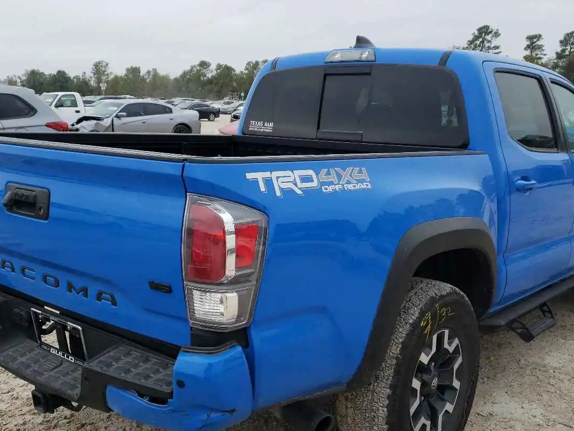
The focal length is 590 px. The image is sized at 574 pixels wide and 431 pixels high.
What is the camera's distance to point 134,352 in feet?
6.94

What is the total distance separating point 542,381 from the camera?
12.2ft

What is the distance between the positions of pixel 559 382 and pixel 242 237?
2.80 meters

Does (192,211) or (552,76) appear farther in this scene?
(552,76)

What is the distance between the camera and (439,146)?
317 centimetres

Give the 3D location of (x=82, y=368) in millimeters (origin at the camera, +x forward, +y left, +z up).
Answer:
(2127, 725, -542)

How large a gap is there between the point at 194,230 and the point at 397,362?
1.07 m

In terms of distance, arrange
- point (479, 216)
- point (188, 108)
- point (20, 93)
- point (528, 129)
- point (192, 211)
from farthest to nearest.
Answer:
1. point (188, 108)
2. point (20, 93)
3. point (528, 129)
4. point (479, 216)
5. point (192, 211)

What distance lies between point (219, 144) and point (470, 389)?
2.38m

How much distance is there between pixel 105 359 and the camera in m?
2.09

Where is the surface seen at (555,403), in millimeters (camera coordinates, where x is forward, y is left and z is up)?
(3413, -1580, -1105)

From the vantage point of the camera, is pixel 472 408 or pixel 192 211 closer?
pixel 192 211

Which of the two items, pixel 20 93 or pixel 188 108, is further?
pixel 188 108

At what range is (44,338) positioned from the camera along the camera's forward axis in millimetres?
2619

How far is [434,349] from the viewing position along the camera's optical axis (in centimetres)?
264

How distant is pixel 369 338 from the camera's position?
2.26 m

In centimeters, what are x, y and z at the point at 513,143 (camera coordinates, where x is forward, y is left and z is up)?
(321, -124, 39)

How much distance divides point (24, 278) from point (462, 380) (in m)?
2.01

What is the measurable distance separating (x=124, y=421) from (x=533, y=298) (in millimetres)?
2517

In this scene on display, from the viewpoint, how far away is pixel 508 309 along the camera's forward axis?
341 cm

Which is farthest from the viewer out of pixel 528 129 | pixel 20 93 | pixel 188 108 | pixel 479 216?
pixel 188 108

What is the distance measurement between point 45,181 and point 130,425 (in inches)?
60.4

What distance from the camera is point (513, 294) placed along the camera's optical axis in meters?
3.36
